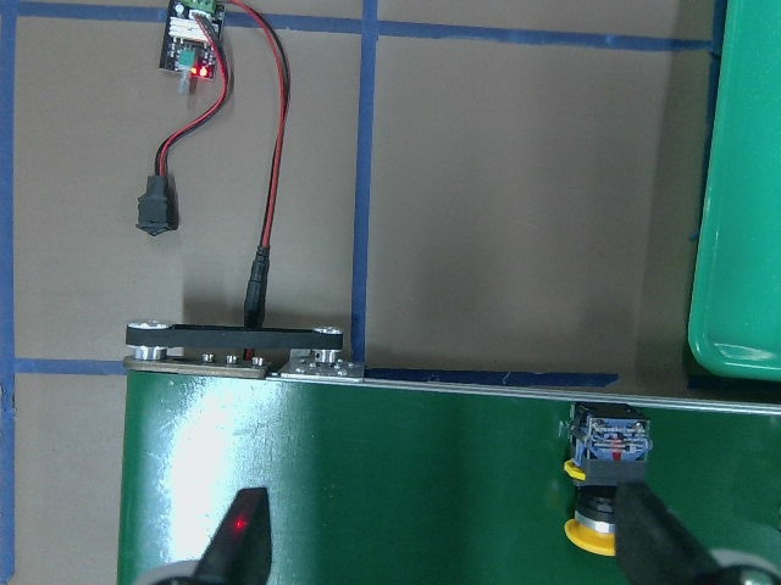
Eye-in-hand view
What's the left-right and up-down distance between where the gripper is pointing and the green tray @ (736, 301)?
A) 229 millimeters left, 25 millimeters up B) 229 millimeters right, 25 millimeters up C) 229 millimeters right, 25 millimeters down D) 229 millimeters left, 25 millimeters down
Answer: B)
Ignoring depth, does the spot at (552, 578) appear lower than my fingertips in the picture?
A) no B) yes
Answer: B)
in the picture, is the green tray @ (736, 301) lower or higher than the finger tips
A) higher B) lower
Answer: A)
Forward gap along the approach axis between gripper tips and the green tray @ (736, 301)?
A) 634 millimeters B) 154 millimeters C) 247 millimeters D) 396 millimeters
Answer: C)
